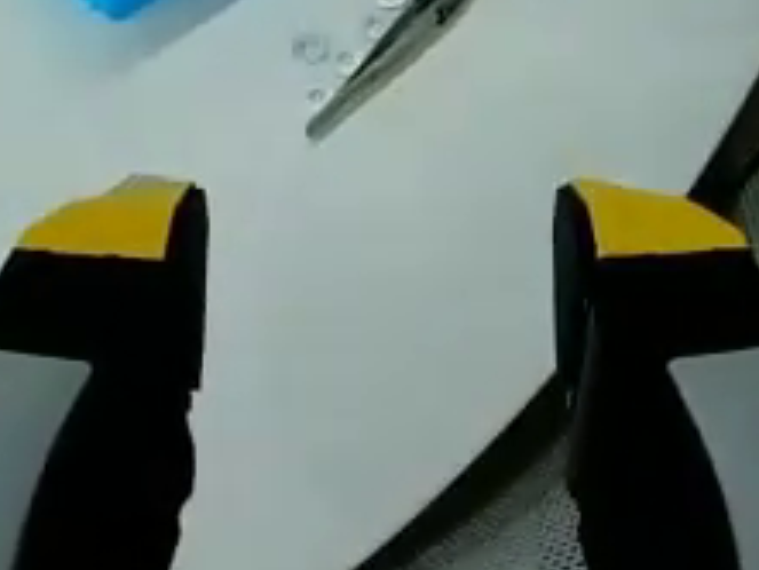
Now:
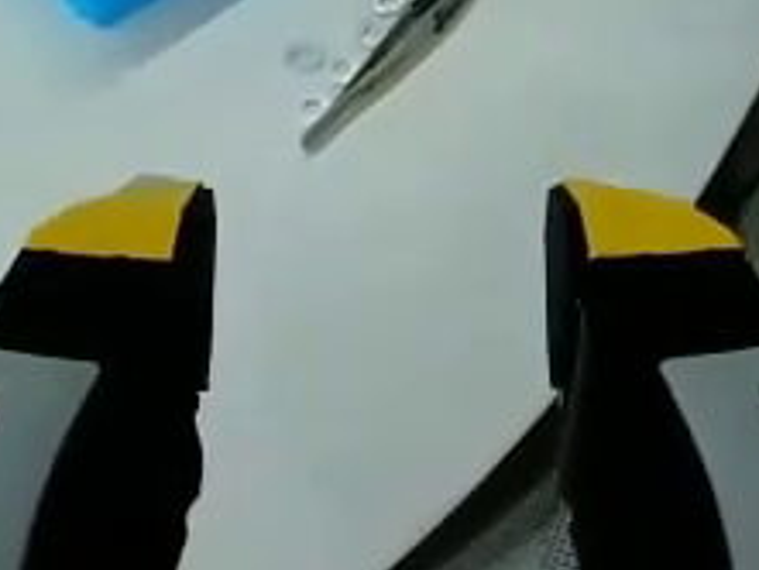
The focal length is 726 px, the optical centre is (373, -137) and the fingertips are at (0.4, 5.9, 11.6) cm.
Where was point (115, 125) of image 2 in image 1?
[126, 115]
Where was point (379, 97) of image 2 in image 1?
[382, 87]
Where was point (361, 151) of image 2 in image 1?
[364, 140]
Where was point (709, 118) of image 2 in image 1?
[704, 112]
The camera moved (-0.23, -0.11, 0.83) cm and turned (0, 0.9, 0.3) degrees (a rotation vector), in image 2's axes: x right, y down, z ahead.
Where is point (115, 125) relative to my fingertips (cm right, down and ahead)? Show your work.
Same point in image 1: (126, 115)
Lens distortion: too large to triangulate
Depth ≈ 25.7 cm
Right of the camera ≈ -10.1 cm
Down from the camera ≈ 10.2 cm
Offset = (right, down, depth) - fingertips = (-10.1, 10.2, 25.7) - (0.4, 5.9, 11.6) = (-10.5, 4.3, 14.1) cm
Would the fingertips close on that exact spot? no
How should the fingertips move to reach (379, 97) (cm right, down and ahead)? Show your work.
Same point in image 1: (382, 87)
Lens distortion: small
Without the rotation = (382, 87) rotated by (0, -0.9, -0.3) degrees = (372, 87)
Parallax in y = 87 - 97 = -10 px
Pixels from centre = 87 - (-137) = 224 px
Depth = (focal length · move down - pixels from centre · move ahead) / parallax = (726 · (-0.11) - 224 · 0.83) / (-10) = (-79.86 - 185.92) / (-10) = -265.78 / (-10) = 26.6 cm
Right of the camera ≈ 0.2 cm
Down from the camera ≈ 8.9 cm
Offset = (right, down, depth) - fingertips = (0.2, 8.9, 26.6) - (0.4, 5.9, 11.6) = (-0.2, 3.0, 15.0) cm
Would the fingertips close on that exact spot? no
